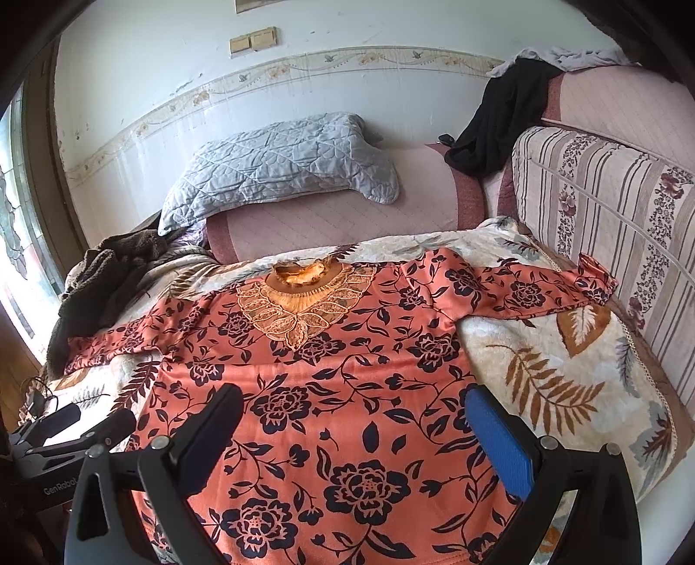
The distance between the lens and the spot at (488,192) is 652 millimeters.
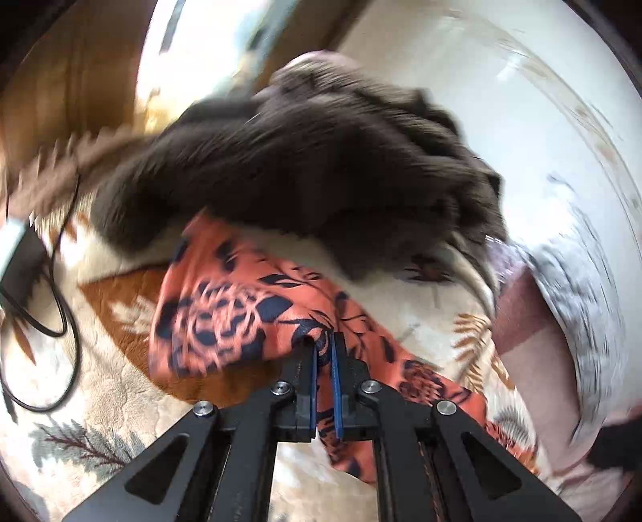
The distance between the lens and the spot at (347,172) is 190 millimeters.
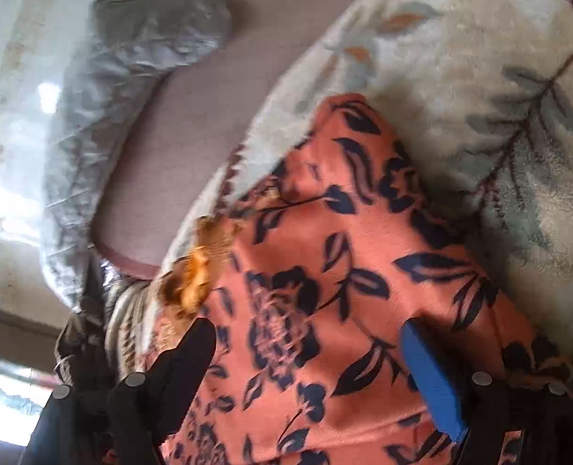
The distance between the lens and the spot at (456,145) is 118 millimeters.
